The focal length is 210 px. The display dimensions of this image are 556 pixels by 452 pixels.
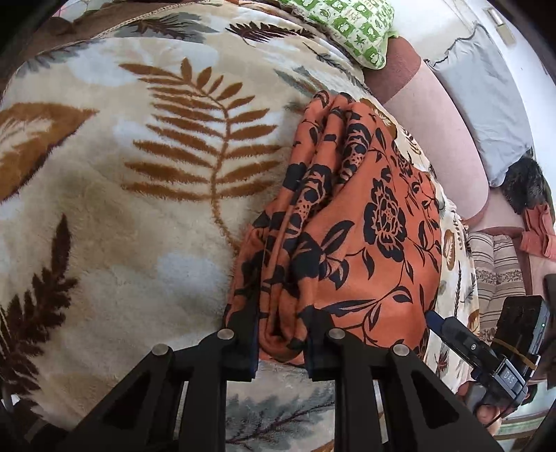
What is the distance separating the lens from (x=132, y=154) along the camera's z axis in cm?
10.5

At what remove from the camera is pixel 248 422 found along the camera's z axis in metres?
0.103

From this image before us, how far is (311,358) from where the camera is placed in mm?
67

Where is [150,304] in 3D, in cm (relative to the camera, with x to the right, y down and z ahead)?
(-6.7, 3.4, 9.5)

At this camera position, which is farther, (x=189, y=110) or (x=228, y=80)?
(x=228, y=80)

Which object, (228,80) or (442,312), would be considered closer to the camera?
(228,80)

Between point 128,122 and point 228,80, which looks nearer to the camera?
point 128,122

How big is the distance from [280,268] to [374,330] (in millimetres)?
80

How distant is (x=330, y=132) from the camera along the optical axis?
0.145 m

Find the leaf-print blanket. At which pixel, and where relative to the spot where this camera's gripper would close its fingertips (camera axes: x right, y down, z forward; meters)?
(139, 194), offset (-0.080, -0.061, -0.026)

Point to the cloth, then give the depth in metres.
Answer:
[351,223], 0.120 metres

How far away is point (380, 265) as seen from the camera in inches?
5.32

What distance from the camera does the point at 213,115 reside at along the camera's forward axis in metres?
0.144

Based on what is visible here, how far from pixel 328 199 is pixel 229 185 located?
0.065m

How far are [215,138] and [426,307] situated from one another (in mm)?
239

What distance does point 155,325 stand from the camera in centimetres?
9.4

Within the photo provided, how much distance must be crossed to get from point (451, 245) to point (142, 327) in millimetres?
655

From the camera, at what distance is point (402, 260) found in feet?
0.493

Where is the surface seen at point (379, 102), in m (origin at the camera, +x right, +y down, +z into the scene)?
(0.267, -0.356, 0.428)
